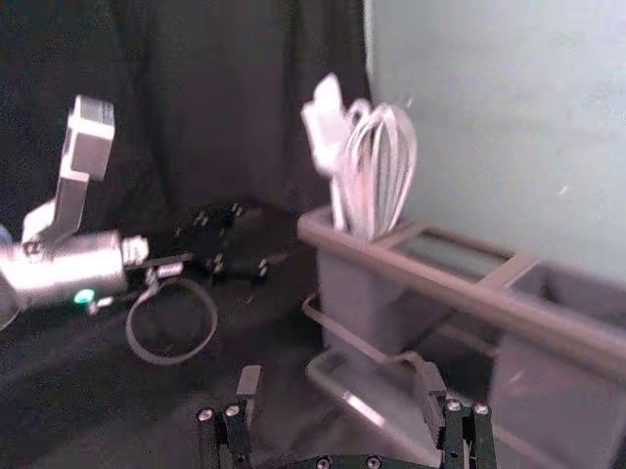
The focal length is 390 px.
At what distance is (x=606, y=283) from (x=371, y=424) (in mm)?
199

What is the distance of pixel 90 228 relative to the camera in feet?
2.376

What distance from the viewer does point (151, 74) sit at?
70.3 centimetres

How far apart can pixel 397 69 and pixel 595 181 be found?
434 millimetres

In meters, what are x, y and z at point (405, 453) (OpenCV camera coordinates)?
(0.070, 0.164, 0.286)

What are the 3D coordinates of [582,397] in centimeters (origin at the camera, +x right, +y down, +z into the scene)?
(12.6, 7.6, 17.8)

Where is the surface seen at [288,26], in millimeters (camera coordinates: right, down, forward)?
(-49, -425, 778)

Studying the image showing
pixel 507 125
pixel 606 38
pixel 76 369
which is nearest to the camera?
pixel 76 369

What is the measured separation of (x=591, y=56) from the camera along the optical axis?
58.1 cm

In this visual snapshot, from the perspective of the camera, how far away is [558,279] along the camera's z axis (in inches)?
8.41

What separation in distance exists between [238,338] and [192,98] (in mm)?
526

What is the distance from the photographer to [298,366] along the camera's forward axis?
0.381 meters

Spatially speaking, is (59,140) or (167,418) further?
(59,140)

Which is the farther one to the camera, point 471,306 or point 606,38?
point 606,38

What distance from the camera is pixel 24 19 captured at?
576mm

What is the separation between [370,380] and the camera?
13.70 inches

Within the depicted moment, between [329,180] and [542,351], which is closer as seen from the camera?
[542,351]

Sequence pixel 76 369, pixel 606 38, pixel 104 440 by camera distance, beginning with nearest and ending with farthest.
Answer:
pixel 104 440
pixel 76 369
pixel 606 38

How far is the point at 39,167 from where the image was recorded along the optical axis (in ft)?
2.158

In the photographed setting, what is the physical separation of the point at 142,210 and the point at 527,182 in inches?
29.36

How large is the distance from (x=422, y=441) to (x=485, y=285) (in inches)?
6.20

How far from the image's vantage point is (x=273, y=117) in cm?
84.0

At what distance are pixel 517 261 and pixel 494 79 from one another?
593 mm
